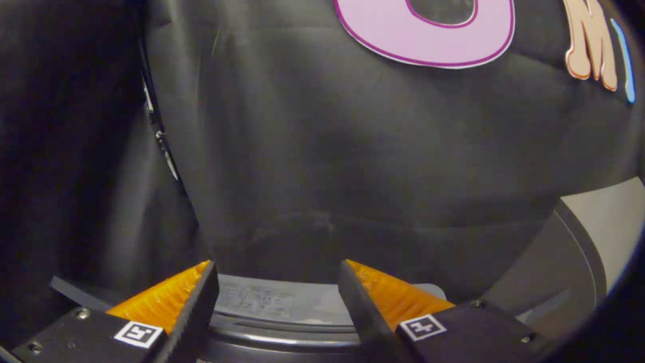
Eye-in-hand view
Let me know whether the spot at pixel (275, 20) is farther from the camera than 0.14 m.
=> Yes
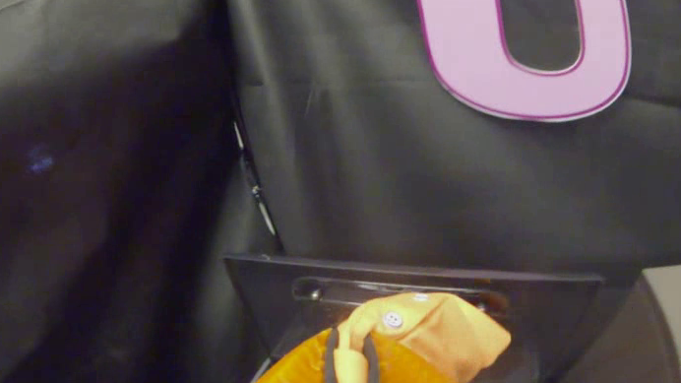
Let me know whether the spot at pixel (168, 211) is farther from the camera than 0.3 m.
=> Yes
